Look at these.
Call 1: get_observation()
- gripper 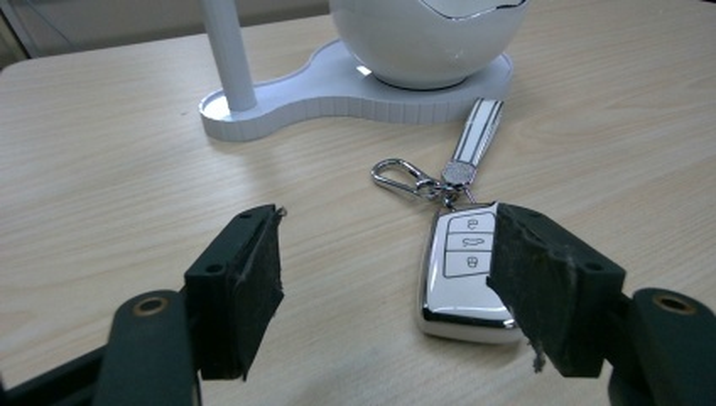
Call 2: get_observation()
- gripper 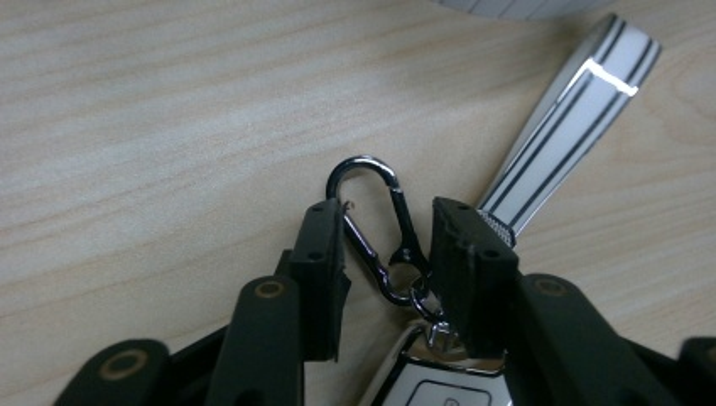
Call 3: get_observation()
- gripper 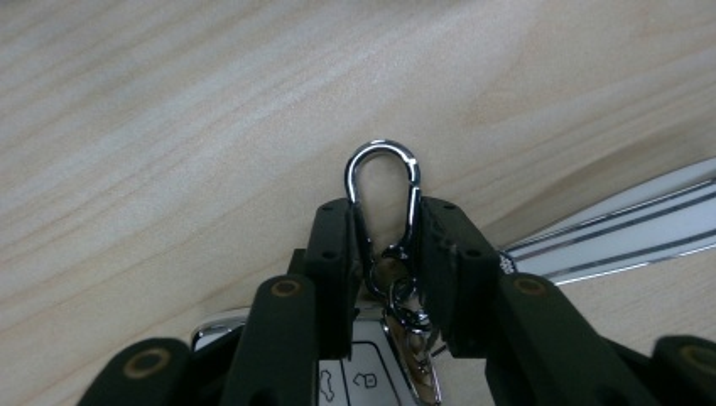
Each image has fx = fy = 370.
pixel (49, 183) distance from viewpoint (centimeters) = 10.9
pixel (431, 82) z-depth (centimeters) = 10.6
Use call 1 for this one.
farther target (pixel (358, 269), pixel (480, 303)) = pixel (358, 269)
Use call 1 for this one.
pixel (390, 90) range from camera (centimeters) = 26.0
